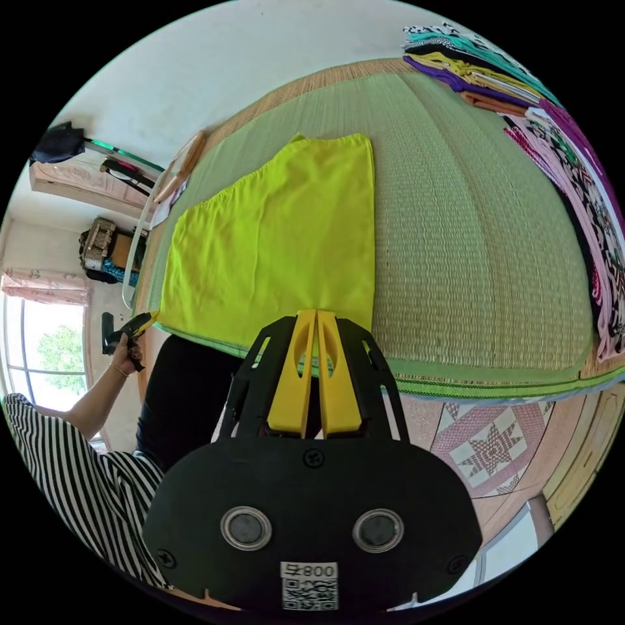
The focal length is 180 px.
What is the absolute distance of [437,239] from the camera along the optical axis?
0.618 feet

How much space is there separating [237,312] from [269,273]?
0.093m

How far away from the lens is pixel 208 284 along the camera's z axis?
36.9 cm

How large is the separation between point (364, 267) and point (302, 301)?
0.093m

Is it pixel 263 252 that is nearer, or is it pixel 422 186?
pixel 422 186

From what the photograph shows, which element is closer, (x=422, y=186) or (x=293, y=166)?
(x=422, y=186)

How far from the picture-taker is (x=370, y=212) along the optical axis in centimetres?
22.7

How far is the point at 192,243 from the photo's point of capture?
443 millimetres

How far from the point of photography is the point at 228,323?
313 mm

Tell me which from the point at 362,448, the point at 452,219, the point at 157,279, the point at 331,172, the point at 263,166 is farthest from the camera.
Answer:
the point at 157,279

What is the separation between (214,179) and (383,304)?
27.80 inches

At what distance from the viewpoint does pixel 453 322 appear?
17.3cm

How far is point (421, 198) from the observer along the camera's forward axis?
199 millimetres

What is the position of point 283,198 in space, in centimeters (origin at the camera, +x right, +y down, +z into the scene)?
(-5.7, -20.8, 28.0)

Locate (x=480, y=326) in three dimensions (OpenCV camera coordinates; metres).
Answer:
(0.185, 0.011, 0.157)

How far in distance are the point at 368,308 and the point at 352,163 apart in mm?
247

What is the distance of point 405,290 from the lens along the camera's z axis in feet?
0.667

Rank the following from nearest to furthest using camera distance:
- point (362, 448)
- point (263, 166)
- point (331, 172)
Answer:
point (362, 448) → point (331, 172) → point (263, 166)

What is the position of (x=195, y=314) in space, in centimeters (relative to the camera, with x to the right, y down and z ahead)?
(-27.9, -0.5, 37.1)

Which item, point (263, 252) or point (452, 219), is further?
point (263, 252)

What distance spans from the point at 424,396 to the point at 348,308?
0.141 metres

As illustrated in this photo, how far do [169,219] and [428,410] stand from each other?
155.7cm

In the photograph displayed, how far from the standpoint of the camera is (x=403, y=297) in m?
0.203
